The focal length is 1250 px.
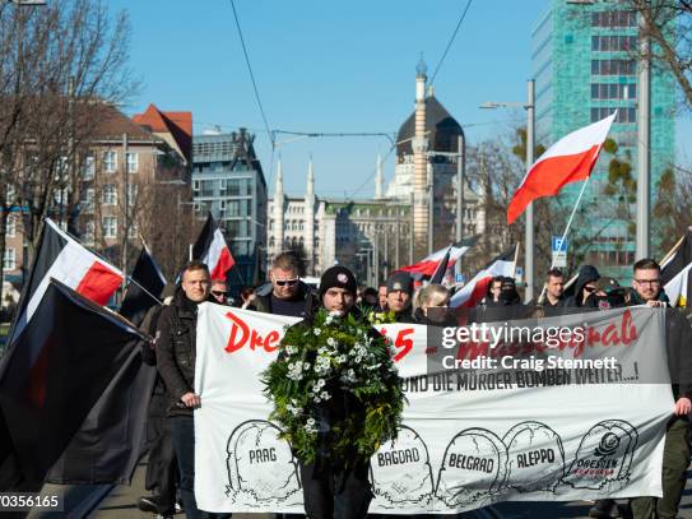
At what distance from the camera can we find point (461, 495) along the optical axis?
26.4ft

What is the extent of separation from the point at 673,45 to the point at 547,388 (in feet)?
30.8

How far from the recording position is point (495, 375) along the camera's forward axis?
26.9 feet

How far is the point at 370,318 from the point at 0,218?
2457cm

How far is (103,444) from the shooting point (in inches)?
348

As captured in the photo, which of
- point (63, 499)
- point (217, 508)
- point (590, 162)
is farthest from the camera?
point (590, 162)

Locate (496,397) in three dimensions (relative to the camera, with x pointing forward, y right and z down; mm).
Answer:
(8171, 984, 901)

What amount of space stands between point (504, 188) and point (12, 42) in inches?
897

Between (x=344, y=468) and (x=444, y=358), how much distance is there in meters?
1.79

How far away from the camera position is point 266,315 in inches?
314

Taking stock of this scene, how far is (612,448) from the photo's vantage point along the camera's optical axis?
26.7 feet

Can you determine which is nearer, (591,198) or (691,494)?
(691,494)

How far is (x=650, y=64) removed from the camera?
16575 millimetres

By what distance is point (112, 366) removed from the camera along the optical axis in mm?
8999

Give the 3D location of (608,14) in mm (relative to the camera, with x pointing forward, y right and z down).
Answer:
(17375, 3656, -3408)

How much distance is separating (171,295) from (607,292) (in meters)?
4.32

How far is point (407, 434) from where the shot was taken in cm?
808

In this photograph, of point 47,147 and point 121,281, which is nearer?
point 121,281

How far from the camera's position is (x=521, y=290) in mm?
45446

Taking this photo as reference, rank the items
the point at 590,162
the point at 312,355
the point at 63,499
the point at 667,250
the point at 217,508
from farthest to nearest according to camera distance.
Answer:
the point at 667,250
the point at 590,162
the point at 63,499
the point at 217,508
the point at 312,355

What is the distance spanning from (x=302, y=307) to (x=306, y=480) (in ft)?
8.47

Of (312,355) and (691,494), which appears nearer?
(312,355)

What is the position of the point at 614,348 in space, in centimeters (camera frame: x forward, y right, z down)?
(831, 179, 59)
